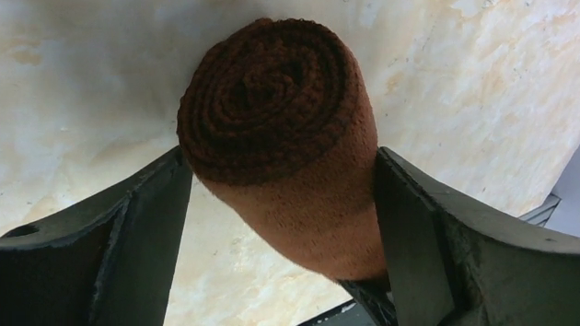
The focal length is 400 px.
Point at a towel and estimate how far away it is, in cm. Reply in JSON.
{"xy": [277, 127], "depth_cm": 12.2}
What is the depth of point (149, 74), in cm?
14.3
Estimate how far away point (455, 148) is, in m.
0.328
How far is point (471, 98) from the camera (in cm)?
30.3
